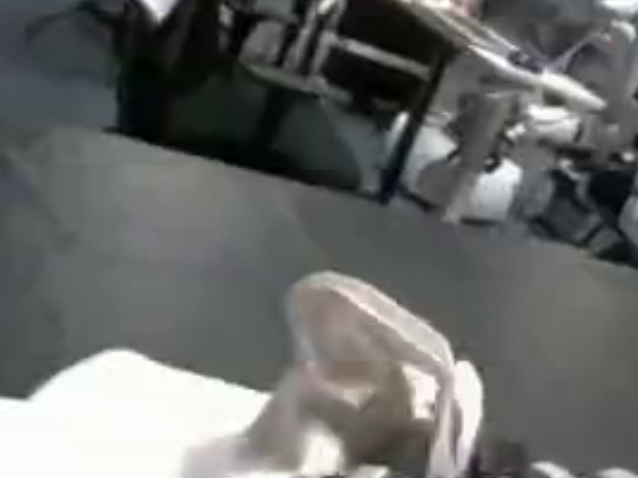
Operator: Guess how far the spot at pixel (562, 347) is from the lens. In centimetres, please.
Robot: The camera is 53.5 centimetres from the spot at pixel (562, 347).
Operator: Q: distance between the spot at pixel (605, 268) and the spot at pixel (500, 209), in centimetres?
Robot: My estimate is 240.2 centimetres.
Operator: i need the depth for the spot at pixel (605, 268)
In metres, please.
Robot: About 0.704 metres from the camera.
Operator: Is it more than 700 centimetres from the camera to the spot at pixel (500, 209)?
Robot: No
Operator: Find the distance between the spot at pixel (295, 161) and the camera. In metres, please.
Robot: Its depth is about 1.688 metres.
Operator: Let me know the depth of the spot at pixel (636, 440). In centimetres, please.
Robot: Its depth is about 45.9 centimetres.
